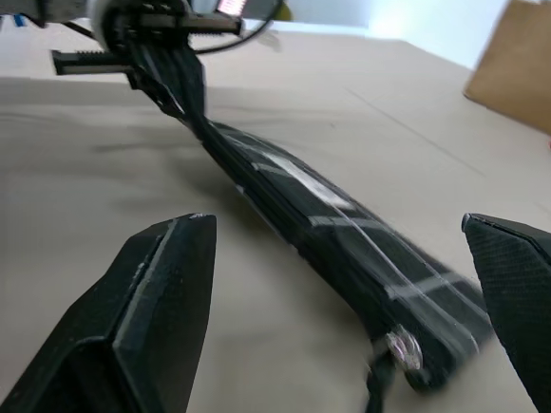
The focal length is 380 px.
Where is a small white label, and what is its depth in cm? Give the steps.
Pixel: (315, 187)
Opposite edges: (265, 152), (345, 208)
Apparent span = √((345 - 265)² + (208 - 152)²) = 98 px
Physical span ≈ 5.2 cm
Distance = focal length × physical span / apparent span = 380 × 5.2 / 98 = 20.2 cm
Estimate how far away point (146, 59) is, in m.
0.222
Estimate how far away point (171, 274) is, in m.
0.067
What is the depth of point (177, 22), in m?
0.232
